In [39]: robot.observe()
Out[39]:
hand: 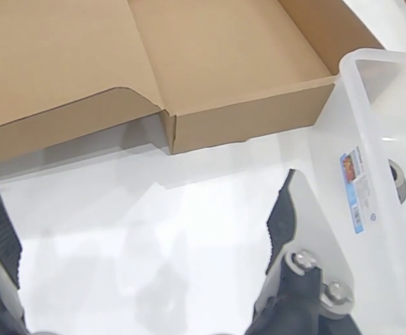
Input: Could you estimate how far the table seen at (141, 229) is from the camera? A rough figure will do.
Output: 262 mm from the camera.
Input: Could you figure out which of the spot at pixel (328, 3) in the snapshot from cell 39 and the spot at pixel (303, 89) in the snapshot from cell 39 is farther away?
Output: Probably the spot at pixel (328, 3) in the snapshot from cell 39.
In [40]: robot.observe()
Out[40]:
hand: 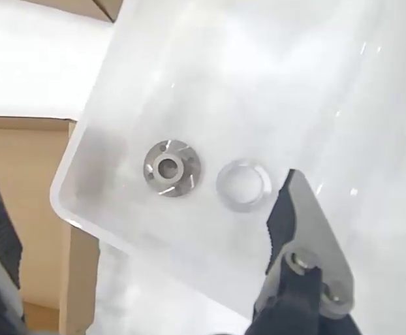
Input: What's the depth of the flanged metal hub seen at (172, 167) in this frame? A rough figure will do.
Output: Maybe 301 mm.
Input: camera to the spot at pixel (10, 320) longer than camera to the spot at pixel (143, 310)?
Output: nope
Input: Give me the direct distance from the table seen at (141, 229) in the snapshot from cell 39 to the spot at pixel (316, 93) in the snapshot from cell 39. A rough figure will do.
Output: Estimated: 184 mm.
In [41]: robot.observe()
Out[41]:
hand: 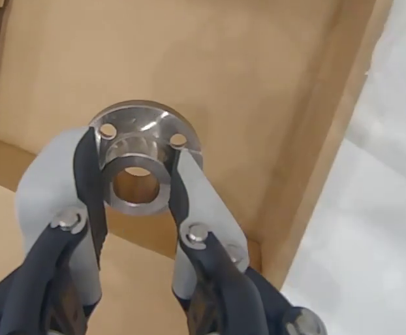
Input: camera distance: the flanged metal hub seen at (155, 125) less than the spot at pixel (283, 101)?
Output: yep
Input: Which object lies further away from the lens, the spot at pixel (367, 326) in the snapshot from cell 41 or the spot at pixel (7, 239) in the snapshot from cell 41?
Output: The spot at pixel (367, 326) in the snapshot from cell 41 is farther.
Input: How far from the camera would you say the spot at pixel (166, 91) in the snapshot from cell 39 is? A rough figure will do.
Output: Its depth is about 333 mm.
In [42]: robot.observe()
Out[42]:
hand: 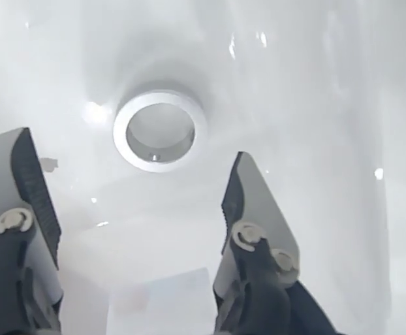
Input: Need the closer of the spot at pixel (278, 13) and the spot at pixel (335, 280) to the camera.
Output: The spot at pixel (278, 13) is closer.
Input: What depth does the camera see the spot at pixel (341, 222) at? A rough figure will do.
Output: The camera is 243 mm from the spot at pixel (341, 222).
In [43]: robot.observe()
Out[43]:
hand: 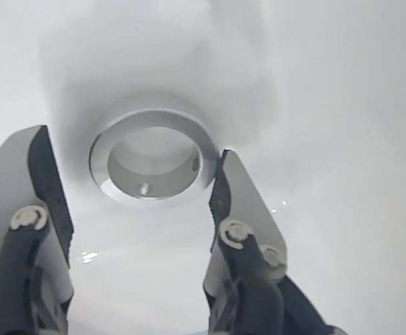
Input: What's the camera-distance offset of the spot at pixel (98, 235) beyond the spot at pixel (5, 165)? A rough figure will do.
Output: Something like 66 mm.
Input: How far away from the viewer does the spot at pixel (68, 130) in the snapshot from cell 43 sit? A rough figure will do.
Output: Around 120 mm.
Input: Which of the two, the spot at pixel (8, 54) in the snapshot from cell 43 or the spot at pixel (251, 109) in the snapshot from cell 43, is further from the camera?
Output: Farther: the spot at pixel (251, 109) in the snapshot from cell 43
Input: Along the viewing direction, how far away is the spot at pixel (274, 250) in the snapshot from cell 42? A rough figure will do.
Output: Its depth is about 100 mm.
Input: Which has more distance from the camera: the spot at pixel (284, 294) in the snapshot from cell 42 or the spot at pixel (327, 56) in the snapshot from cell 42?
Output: The spot at pixel (327, 56) in the snapshot from cell 42, by depth.
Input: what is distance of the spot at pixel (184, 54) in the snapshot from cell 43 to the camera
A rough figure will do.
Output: Around 112 mm.
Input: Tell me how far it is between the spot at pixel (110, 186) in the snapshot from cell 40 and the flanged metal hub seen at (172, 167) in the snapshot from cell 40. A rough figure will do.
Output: They're about 66 mm apart.
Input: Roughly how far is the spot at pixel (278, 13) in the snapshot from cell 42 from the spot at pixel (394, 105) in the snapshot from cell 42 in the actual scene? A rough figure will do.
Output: That's roughly 86 mm.
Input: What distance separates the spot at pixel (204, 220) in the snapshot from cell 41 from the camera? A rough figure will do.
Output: The camera is 101 mm from the spot at pixel (204, 220) in the snapshot from cell 41.
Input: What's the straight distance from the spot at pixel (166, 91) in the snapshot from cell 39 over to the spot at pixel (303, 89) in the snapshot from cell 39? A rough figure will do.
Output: Roughly 131 mm.
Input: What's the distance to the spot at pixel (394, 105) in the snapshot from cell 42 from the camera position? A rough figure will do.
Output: The depth is 193 mm.
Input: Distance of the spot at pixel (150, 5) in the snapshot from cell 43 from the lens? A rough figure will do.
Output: Around 99 mm.
